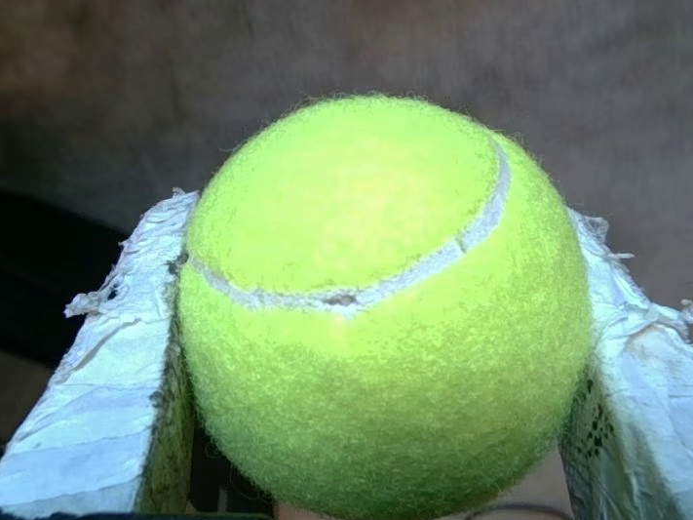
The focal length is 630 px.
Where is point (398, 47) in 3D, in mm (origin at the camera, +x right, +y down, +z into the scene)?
(38, -159, 469)

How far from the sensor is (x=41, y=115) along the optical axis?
47.5 cm

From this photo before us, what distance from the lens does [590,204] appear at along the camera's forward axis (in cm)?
56.4

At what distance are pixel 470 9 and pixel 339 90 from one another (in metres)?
0.111

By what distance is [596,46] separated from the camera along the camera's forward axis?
0.483 meters

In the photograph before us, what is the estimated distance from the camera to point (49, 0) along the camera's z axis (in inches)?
16.87

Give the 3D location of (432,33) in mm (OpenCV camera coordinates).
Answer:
(63, -168, 466)

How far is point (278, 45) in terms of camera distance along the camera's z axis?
1.513 ft

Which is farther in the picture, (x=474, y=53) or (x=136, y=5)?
(x=474, y=53)

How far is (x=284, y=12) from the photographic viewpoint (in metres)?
0.448

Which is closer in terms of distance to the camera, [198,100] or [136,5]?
[136,5]

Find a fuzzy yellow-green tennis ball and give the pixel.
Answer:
[383, 309]

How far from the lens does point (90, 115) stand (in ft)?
1.571

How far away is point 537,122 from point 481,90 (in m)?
0.057

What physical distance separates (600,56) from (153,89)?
0.344 metres

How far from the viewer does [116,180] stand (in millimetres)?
511

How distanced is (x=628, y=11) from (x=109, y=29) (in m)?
0.381
